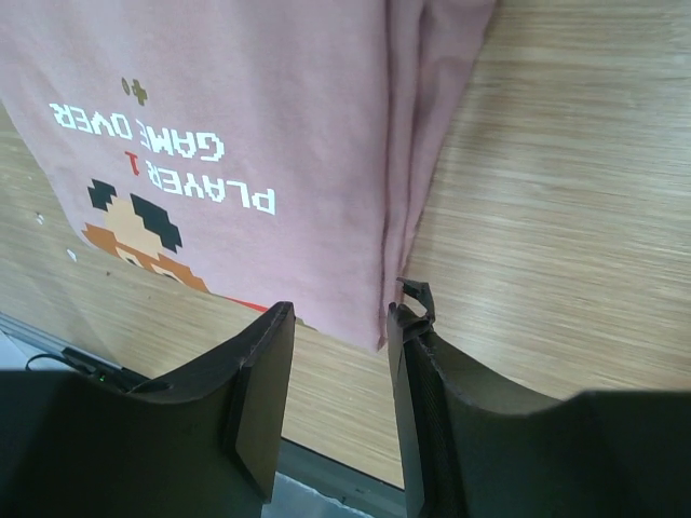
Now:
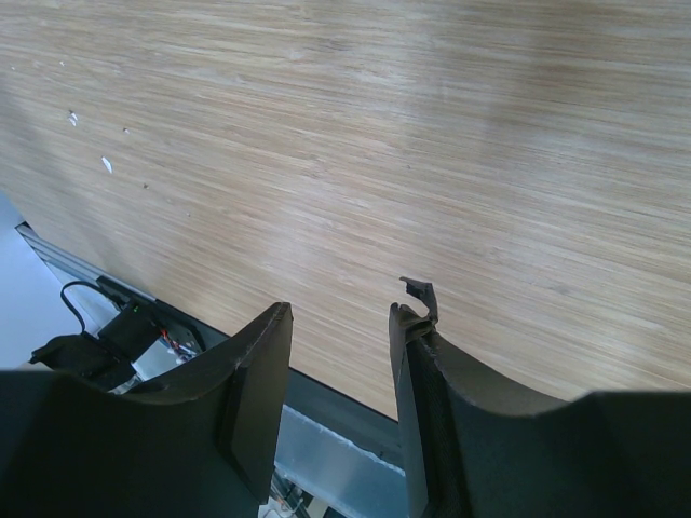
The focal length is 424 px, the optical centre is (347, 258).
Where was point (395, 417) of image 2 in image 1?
[351, 464]
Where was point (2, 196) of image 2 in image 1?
out of view
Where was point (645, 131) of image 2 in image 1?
[473, 249]
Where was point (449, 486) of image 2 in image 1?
on the gripper
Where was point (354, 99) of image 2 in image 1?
hidden
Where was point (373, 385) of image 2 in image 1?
[327, 437]
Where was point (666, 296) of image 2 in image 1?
[521, 358]
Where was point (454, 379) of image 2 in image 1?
on the gripper
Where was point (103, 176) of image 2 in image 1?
[68, 264]
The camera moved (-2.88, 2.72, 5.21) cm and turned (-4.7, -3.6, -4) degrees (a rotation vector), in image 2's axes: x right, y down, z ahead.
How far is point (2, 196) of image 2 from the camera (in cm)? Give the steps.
In image 1: out of view, so can't triangulate
Depth by eye ≈ 65.4 cm
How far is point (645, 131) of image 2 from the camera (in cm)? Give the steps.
In image 1: (473, 249)
Lens distortion: small
With the camera's turn undone = (473, 249) rotated by (4.7, 3.6, 4) degrees = (505, 224)
Parallax in x = 505 − 645 = -140 px
Pixels from centre = 505 − 347 = 158 px
Depth = (focal length × move right − pixels from centre × move ahead) ÷ parallax = (424 × (-2.88) − 158 × 5.21) ÷ (-140) = (-1221.12 − 823.18) ÷ (-140) = -2044.3 ÷ (-140) = 14.6 cm
